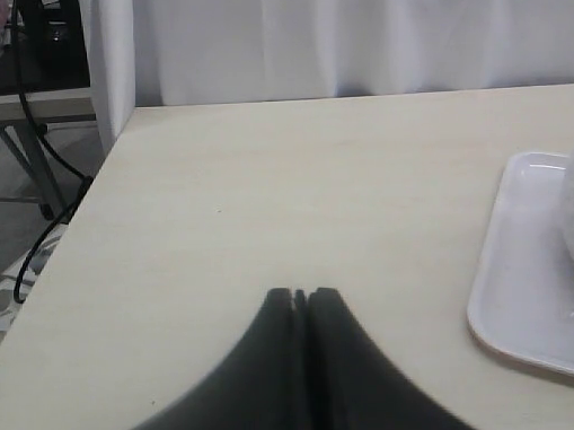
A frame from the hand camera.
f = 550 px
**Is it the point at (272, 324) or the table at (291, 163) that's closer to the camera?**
the point at (272, 324)

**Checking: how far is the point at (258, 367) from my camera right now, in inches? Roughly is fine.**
approximately 3 in

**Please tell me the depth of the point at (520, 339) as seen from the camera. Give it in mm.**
approximately 380 mm

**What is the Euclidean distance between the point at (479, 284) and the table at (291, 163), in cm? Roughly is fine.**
approximately 26 cm

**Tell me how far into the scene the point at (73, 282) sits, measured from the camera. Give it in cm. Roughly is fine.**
approximately 48 cm

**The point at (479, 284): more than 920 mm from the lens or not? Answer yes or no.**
no

